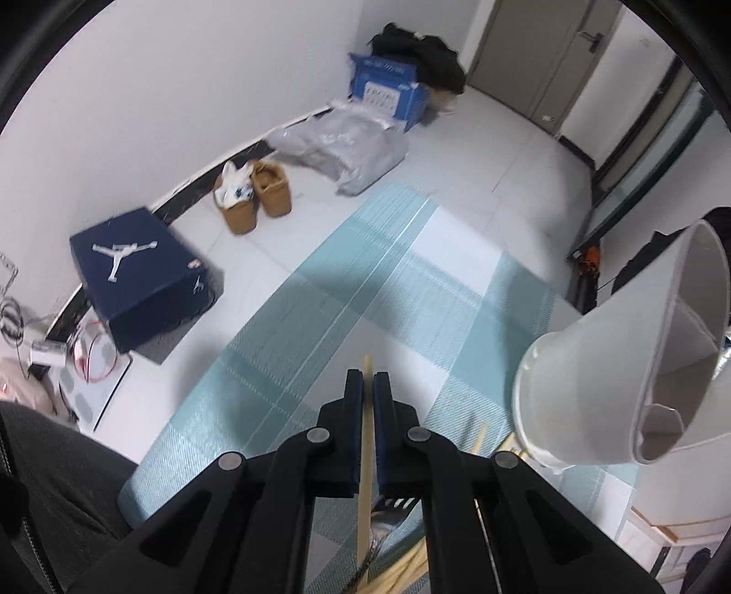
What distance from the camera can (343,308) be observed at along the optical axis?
0.653 ft

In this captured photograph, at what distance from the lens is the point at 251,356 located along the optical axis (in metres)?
0.175

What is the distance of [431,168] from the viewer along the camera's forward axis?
964 mm

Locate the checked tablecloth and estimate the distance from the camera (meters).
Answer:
[411,293], 0.212 meters

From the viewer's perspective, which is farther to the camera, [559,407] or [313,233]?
[313,233]

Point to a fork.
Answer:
(398,505)

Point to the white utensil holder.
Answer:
[612, 389]

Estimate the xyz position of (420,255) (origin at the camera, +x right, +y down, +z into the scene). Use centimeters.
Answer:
(4.6, -4.7, 22.8)

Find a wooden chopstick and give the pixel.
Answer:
(366,457)

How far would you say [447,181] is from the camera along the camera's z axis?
945 millimetres

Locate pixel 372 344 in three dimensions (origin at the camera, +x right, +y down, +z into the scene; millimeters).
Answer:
(5, 22, 192)

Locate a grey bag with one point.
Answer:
(346,142)

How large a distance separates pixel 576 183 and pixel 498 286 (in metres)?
1.738

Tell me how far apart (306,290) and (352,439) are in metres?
0.141

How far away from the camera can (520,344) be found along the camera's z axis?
0.688 ft

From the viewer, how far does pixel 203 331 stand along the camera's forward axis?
1.929 feet

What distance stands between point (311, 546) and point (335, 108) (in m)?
1.208

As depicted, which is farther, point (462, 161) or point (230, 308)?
point (462, 161)

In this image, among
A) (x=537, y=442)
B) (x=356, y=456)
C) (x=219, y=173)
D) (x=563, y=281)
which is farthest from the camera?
(x=563, y=281)

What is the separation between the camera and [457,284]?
22.2cm

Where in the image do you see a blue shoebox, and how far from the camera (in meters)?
(136,279), 0.416 meters

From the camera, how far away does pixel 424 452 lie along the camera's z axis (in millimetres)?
68

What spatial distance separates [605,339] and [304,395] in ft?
0.594
